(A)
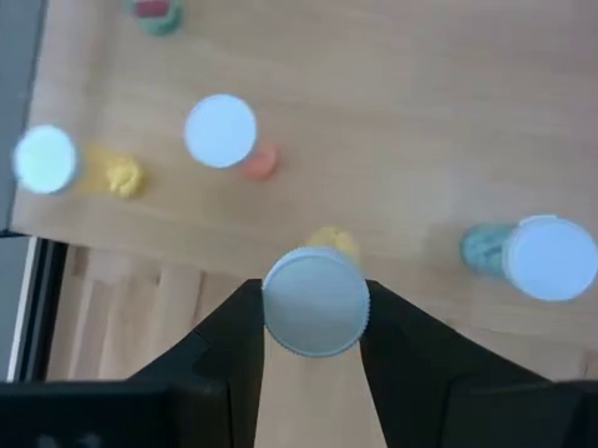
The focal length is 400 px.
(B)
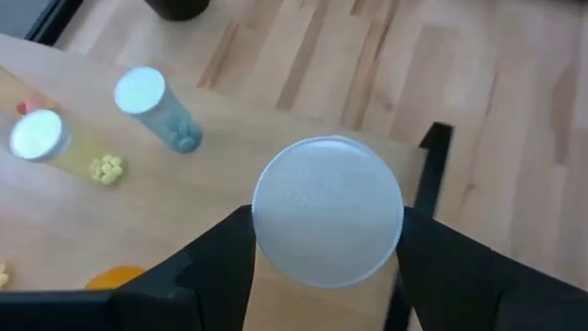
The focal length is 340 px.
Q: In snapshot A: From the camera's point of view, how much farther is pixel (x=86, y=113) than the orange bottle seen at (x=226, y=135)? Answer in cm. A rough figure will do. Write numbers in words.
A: seven centimetres
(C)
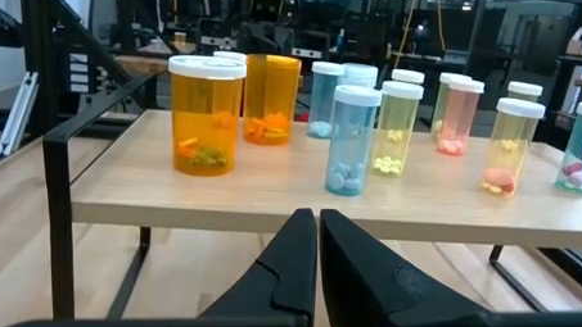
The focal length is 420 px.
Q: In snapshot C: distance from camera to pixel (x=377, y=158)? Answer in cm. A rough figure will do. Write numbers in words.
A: thirty centimetres
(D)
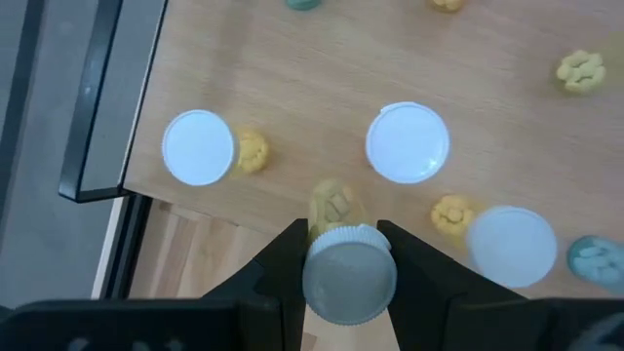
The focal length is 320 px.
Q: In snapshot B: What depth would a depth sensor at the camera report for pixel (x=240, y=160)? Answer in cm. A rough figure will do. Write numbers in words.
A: twenty-two centimetres
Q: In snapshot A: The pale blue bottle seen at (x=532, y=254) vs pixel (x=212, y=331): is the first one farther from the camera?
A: yes
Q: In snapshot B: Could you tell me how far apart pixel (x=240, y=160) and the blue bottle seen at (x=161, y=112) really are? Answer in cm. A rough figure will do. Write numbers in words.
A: six centimetres
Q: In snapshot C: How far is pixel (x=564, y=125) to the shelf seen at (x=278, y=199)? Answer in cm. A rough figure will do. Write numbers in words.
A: three hundred seventy-seven centimetres
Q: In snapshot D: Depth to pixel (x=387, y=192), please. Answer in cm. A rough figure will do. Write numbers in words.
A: sixteen centimetres
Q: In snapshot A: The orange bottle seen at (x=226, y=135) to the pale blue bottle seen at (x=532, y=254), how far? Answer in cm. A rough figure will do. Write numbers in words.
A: eleven centimetres
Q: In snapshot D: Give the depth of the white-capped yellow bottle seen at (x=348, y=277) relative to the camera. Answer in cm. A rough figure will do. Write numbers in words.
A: eight centimetres
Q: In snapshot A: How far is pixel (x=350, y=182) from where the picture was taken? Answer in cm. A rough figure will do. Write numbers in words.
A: twenty centimetres
